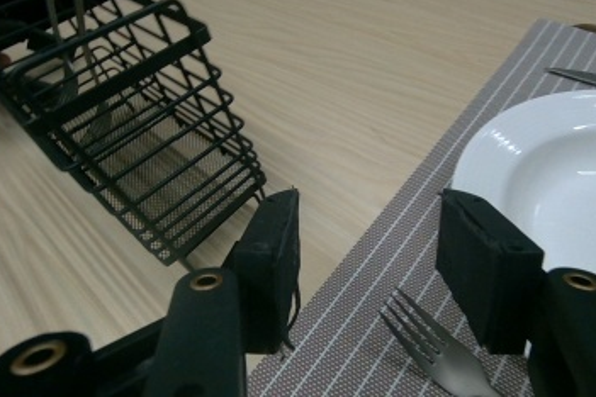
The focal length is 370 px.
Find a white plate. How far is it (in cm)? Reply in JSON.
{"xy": [581, 162], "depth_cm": 24.0}
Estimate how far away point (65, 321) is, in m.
0.22
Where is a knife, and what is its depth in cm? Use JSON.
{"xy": [593, 78], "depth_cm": 30.7}
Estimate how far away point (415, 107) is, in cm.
30.9
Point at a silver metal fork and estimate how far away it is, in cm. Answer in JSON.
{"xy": [444, 358], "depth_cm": 18.5}
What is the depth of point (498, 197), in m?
0.21
